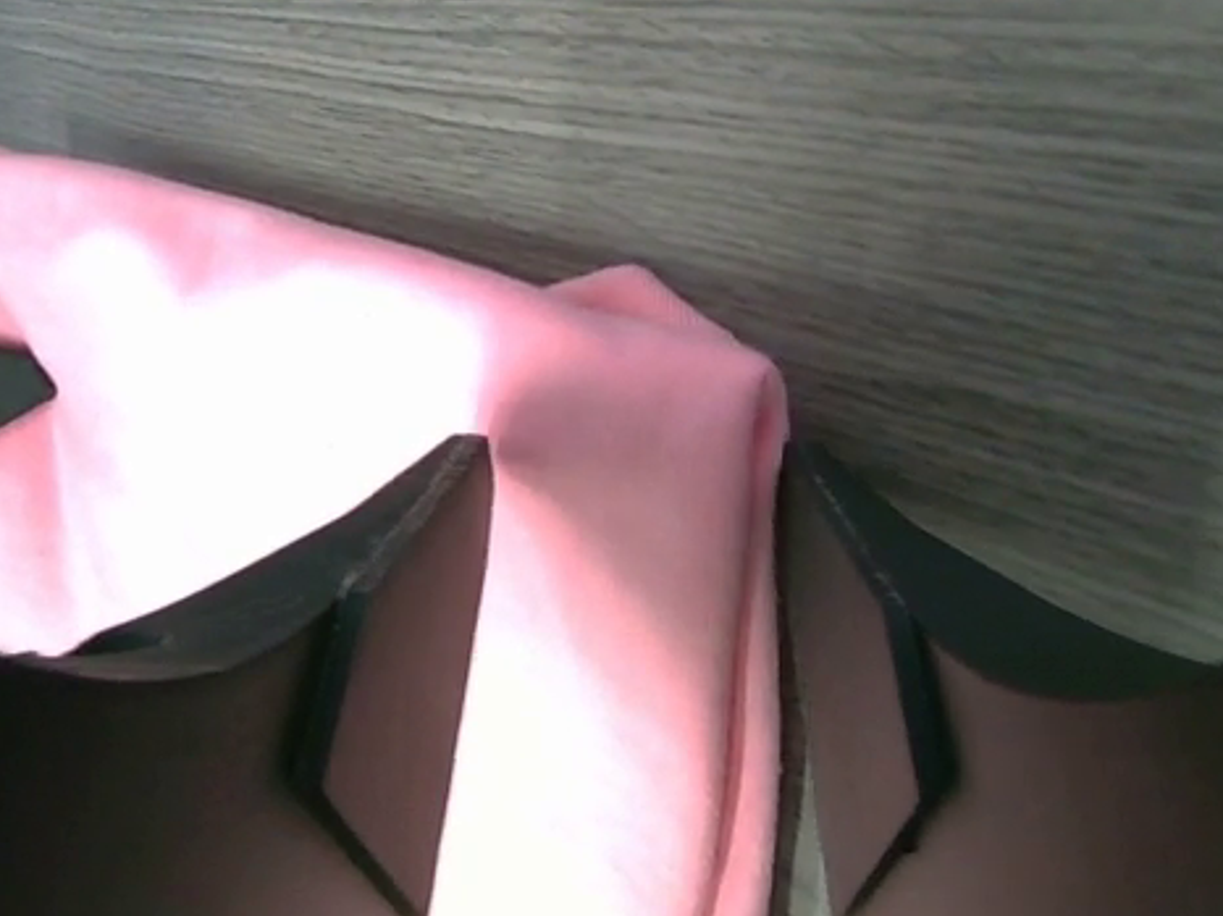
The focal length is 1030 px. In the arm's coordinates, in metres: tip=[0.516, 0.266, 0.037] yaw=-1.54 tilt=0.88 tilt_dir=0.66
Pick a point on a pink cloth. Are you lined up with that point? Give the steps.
Pink cloth: at (253, 363)
Where the gripper would land if it went straight down: (630, 461)
Offset right in the image: about -0.084 m
Offset up in the image: about 0.004 m
Image right, in the arm's axes = (cos(yaw), sin(yaw)) = (cos(-1.54), sin(-1.54)) = (0.031, -1.000)
Image up, in the arm's axes = (-sin(yaw), cos(yaw)) = (1.000, 0.031)
Move = offset right * image right + offset up * image up = -0.084 * (0.031, -1.000) + 0.004 * (1.000, 0.031) = (0.001, 0.084) m
Target = tip + move = (0.516, 0.266) + (0.001, 0.084) = (0.517, 0.350) m
Length of the move = sqrt(0.001^2 + 0.084^2) = 0.084 m
Lined up (within 0.02 m)? 0.084 >= 0.02, so no
